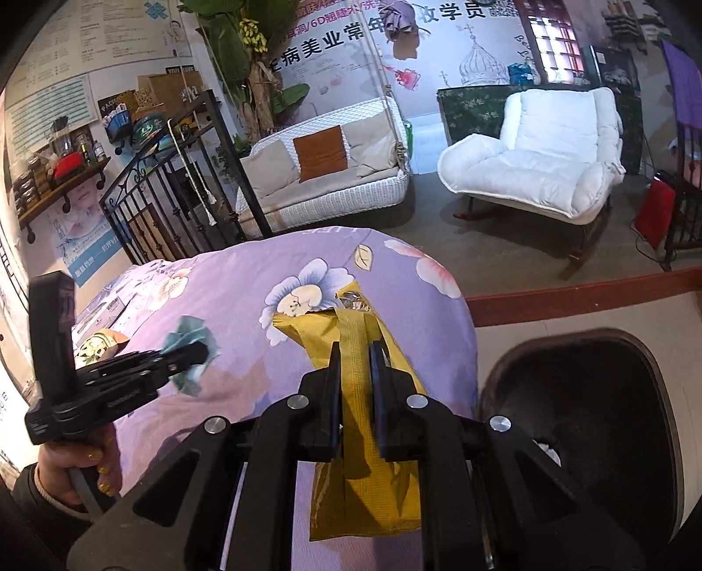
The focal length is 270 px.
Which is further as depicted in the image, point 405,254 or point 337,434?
point 405,254

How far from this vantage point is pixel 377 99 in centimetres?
144.4

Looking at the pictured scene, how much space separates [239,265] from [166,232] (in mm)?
1096

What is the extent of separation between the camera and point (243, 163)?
1.695 m

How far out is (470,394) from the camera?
0.207 meters

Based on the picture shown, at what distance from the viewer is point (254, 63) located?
1.508m

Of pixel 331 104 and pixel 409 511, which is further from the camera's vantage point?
pixel 331 104

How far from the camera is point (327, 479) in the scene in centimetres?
7.6

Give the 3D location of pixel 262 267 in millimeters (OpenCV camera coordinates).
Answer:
(-160, -27, 439)

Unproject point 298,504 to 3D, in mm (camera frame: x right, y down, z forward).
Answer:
(-40, 151, 137)

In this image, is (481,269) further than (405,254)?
Yes

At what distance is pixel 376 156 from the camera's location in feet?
4.319

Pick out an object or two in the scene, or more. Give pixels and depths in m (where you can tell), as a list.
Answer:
- dark round bin [588,413]
- yellow foil wrapper [355,395]: 0.099 m

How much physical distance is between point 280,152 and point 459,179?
133.7 centimetres

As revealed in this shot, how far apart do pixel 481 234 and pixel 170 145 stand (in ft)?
4.839

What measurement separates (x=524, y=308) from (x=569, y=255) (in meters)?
0.296

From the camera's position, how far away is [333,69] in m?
1.882

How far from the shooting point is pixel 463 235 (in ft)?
4.077
